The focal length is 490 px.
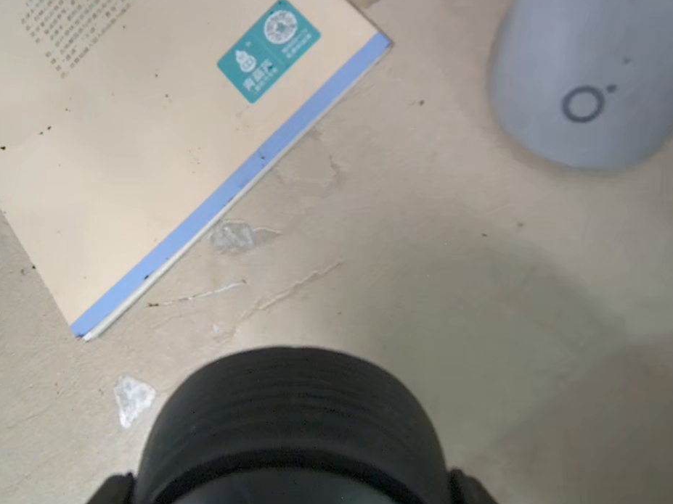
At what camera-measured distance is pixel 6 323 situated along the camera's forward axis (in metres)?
0.20

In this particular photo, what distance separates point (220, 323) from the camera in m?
0.19

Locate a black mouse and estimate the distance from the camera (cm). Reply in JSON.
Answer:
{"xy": [292, 461], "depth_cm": 7.5}

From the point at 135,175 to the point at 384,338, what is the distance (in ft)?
0.38

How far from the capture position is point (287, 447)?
7.4 cm

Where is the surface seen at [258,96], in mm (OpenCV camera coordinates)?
(-32, -59, 193)

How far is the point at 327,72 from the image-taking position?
0.19 meters

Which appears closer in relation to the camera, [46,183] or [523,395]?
[523,395]

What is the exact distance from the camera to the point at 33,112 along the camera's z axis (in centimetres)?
20.5

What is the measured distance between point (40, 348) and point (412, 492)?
180 mm

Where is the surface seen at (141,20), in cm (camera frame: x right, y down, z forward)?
(-8.7, -9.6, 20.5)

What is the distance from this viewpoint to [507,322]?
0.17 metres

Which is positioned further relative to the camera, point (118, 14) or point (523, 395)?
point (118, 14)

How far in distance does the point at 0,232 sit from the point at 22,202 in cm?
2.2

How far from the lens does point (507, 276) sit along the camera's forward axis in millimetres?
175

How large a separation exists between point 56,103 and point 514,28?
187 mm

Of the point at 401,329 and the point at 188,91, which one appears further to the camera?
the point at 188,91

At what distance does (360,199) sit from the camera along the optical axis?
18.5 cm
